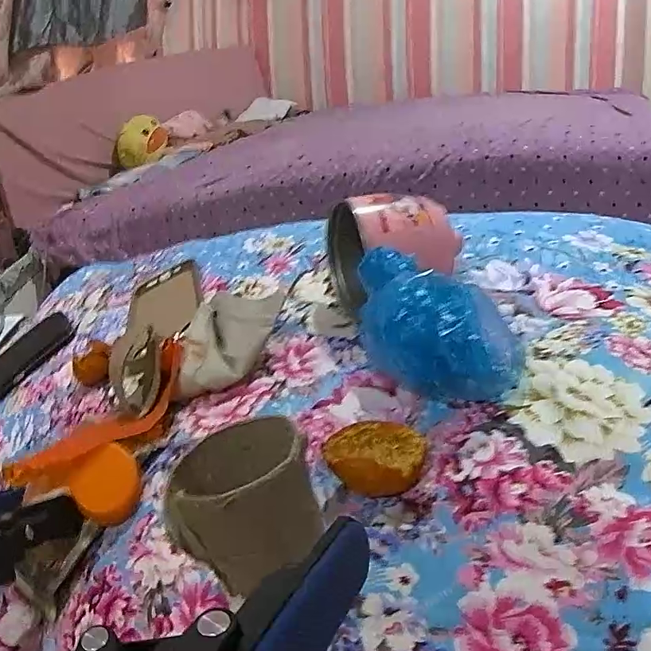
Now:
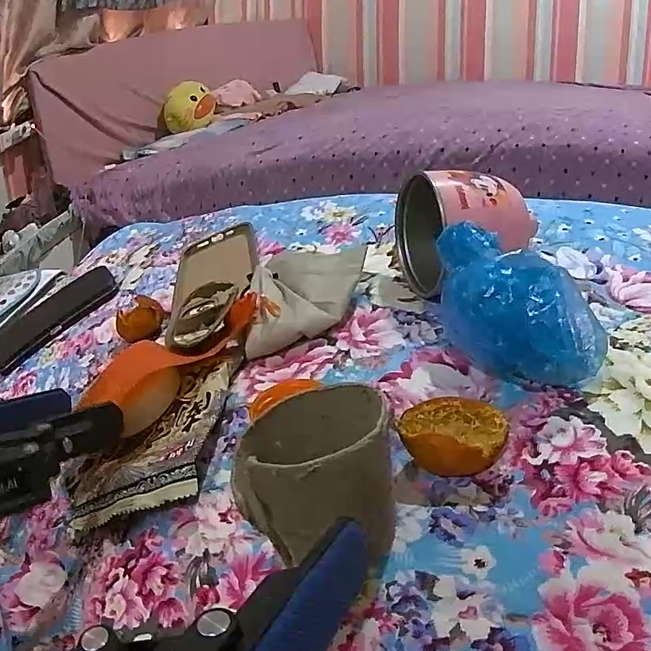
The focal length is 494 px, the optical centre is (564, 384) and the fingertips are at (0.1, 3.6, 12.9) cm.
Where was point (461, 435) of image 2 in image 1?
[384, 457]
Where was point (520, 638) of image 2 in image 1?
out of view
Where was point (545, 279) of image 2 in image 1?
[456, 298]
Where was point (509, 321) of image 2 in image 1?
[422, 342]
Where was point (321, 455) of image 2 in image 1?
[238, 486]
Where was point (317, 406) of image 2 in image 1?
[238, 439]
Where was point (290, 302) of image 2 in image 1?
[219, 341]
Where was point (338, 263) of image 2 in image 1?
[264, 299]
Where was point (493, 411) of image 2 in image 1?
[410, 432]
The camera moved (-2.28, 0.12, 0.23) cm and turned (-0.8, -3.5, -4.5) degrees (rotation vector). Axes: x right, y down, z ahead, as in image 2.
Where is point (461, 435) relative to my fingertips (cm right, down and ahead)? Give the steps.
In image 1: (384, 457)
Lens distortion: too large to triangulate
Depth ≈ 18.1 cm
Right of the camera = (x − centre x) × depth / focal length = (461 − 564) × 18.1 / 494 = -3.8 cm
Down from the camera = (y − centre y) × depth / focal length = (435 − 384) × 18.1 / 494 = 1.9 cm
Offset = (right, down, depth) − fingertips = (-3.8, 1.9, 18.1) − (0.1, 3.6, 12.9) = (-3.9, -1.7, 5.2) cm
Between the fingers? no
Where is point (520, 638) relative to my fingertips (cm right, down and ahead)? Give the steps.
In image 1: out of view, so can't triangulate
Depth ≈ 13.5 cm
Right of the camera ≈ -1.4 cm
Down from the camera ≈ 7.7 cm
Offset = (right, down, depth) − fingertips = (-1.4, 7.7, 13.5) − (0.1, 3.6, 12.9) = (-1.5, 4.1, 0.6) cm
Between the fingers? no
